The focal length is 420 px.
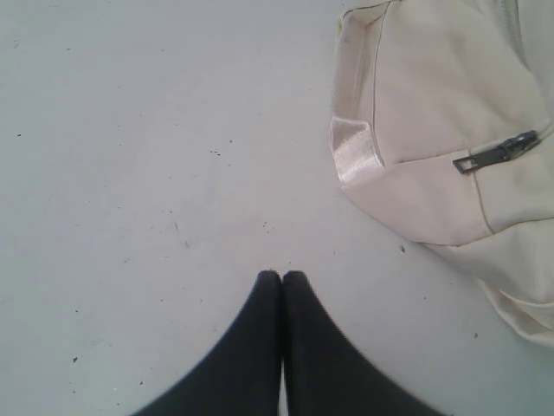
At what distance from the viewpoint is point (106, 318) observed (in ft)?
0.769

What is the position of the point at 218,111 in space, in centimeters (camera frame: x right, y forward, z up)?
(-4.7, 34.9, 6.3)

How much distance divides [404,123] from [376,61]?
71 millimetres

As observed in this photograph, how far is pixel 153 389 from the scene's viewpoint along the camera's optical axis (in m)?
0.210

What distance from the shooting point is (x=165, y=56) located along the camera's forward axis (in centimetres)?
39.9

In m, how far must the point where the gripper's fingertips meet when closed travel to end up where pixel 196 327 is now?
0.127

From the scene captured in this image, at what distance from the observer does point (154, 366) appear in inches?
8.57

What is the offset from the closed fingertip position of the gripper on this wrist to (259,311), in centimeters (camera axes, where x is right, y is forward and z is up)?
(-0.5, -2.7, 0.5)

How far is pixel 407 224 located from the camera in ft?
0.814

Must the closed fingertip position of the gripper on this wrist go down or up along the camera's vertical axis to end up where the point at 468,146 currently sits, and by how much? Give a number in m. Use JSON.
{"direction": "up", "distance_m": 0.055}

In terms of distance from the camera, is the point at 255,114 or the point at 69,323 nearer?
the point at 69,323

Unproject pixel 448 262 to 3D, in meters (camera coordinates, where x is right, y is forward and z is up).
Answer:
(0.104, 0.258, -0.044)

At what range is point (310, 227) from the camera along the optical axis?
0.900ft

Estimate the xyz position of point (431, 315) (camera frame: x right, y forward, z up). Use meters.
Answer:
(0.086, 0.237, -0.070)

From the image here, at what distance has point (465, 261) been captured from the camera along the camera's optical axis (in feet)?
0.716

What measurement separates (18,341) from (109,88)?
0.218 meters

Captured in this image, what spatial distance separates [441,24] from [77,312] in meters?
0.293

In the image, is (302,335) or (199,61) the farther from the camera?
(199,61)

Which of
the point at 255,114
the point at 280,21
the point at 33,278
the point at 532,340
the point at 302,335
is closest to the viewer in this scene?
the point at 302,335

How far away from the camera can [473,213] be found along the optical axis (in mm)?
214

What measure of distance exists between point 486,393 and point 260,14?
38.8 cm

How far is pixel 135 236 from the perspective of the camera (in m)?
0.270

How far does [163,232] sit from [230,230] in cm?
4.3

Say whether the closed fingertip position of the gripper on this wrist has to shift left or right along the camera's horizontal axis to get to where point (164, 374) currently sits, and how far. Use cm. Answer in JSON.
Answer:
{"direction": "left", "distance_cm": 5.7}

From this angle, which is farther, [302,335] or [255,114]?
[255,114]

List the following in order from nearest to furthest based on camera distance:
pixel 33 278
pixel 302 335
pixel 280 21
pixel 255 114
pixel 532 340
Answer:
pixel 302 335 → pixel 532 340 → pixel 33 278 → pixel 255 114 → pixel 280 21

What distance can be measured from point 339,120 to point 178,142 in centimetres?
12.5
